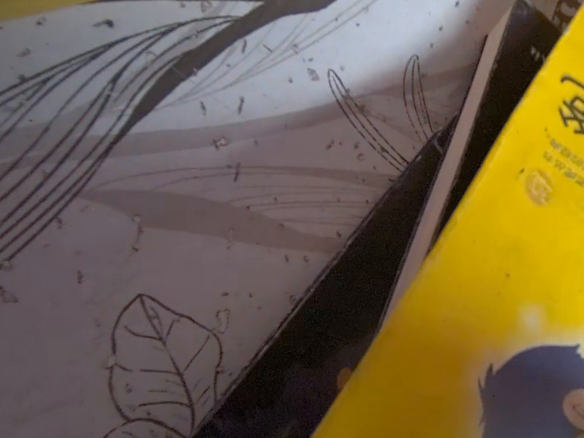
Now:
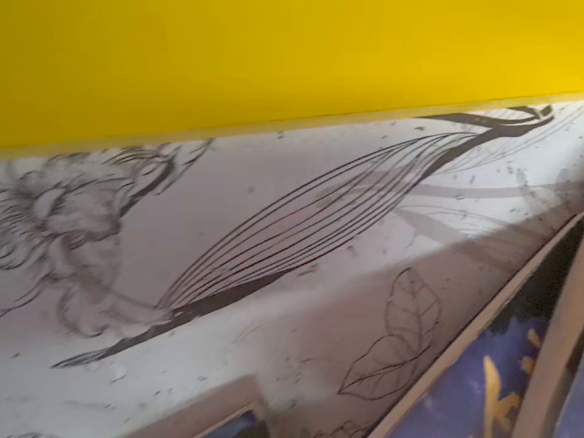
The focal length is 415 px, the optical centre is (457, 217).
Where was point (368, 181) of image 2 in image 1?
[6, 150]
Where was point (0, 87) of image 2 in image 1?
out of view
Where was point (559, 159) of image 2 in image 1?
[400, 40]
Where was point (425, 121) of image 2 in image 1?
[115, 8]
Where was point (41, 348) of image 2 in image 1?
out of view
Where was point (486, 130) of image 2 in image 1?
[252, 7]
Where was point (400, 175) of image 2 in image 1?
[81, 124]
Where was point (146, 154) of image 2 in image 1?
out of view
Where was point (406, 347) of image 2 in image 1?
[165, 432]
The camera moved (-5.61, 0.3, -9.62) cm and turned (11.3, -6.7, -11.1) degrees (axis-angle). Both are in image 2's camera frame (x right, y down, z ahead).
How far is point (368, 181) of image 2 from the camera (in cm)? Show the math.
Match in image 1: (6, 150)
Lens distortion: small
Without the rotation = (6, 150) rotated by (-11.3, 6.7, 11.1) degrees = (121, 165)
Shift in x = 121 - 368 = -247 px
Pixels from centre = 121 - 457 = -336 px
Depth = (focal length * move right - pixels from centre * move ahead) / shift = (415 * (-5.61) - (-336) * (-9.62)) / (-247) = (-2328.15 - 3232.32) / (-247) = -5560.47 / (-247) = 22.5 cm
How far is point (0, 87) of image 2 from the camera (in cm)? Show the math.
Match in image 1: out of view, so can't triangulate
Depth: about 18.0 cm
